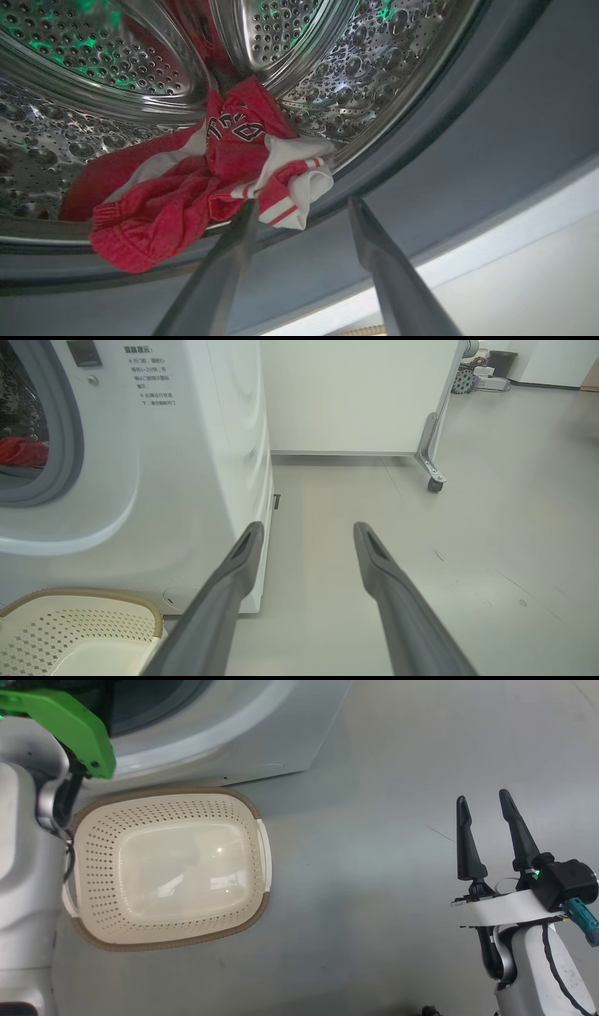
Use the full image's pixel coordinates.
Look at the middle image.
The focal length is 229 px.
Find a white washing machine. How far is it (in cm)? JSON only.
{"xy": [154, 480], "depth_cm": 24.1}
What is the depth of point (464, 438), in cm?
118.8
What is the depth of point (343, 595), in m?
0.513
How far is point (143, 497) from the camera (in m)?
0.254
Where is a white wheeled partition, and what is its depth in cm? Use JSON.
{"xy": [433, 447], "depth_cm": 86.6}
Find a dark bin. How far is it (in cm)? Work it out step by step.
Location: (501, 361)
Opposite edges: (488, 360), (512, 366)
Span in the image = √((512 − 488)² + (366 − 360)²) = 25 px
True span ≈ 29.0 cm
Distance = focal length × true span ÷ span in the image = 229 × 29.0 ÷ 25 = 265.6 cm
